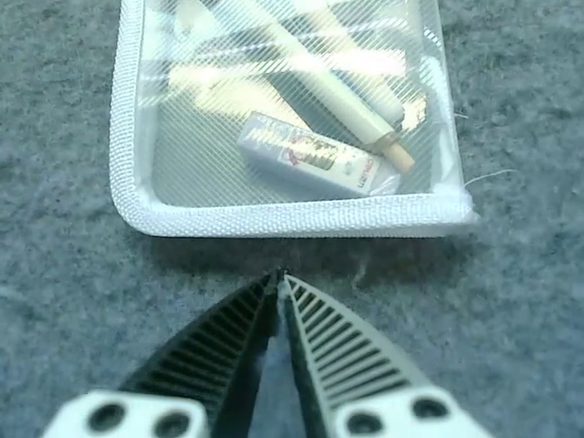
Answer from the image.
| pixel (361, 119) z distance from camera | 6.4 inches |
| measured depth of the small white labelled tube at pixel (309, 158) | 6.2 inches |
| farther of pixel (349, 226) and pixel (17, 190) | pixel (17, 190) |
